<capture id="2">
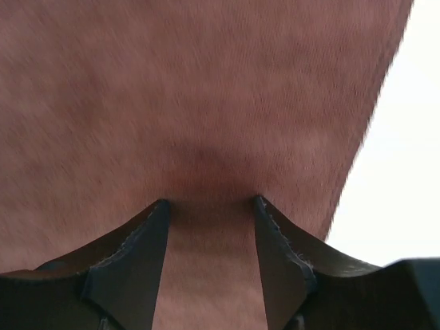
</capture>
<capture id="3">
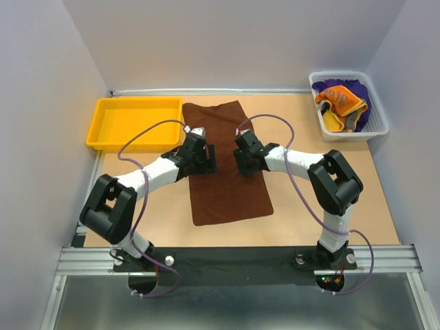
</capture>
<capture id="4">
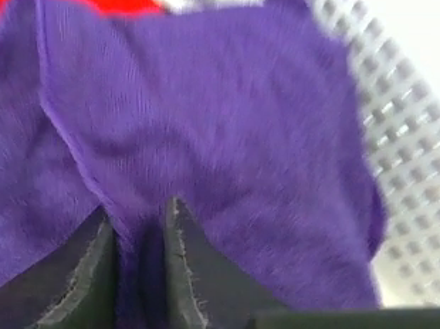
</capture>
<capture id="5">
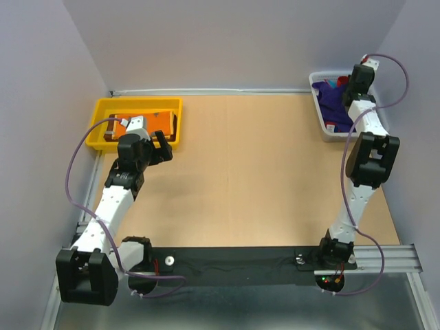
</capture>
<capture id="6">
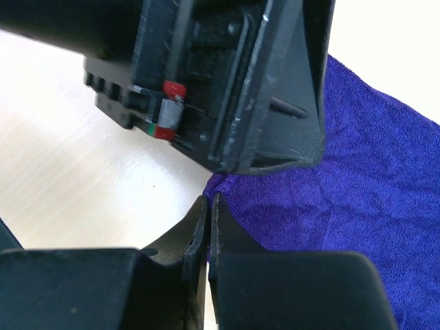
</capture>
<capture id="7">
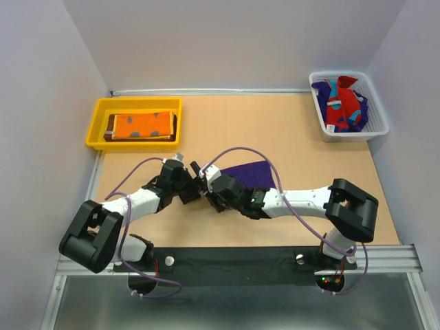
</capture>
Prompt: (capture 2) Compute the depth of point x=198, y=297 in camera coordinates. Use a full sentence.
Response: Measured from the camera, point x=198, y=297 is 6.9 inches away.

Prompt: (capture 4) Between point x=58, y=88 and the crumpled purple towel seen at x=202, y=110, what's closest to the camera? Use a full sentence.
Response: Depth-wise, of point x=58, y=88 and the crumpled purple towel seen at x=202, y=110, the nearer is point x=58, y=88.

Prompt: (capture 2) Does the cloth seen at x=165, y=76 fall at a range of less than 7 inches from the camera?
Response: yes

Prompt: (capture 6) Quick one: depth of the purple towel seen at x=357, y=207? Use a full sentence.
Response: As far as I can tell, the purple towel seen at x=357, y=207 is 7.6 inches from the camera.

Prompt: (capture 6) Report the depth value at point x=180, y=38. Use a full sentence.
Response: The z-distance from the camera to point x=180, y=38 is 3.5 inches.

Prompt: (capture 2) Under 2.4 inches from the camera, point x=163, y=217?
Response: no

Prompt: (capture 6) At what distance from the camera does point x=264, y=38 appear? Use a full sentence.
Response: The depth of point x=264, y=38 is 2.8 inches.

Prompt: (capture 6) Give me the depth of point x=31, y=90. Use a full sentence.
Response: Point x=31, y=90 is at a depth of 8.6 inches.

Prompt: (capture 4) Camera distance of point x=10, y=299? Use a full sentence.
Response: Point x=10, y=299 appears at a camera distance of 3.2 inches.

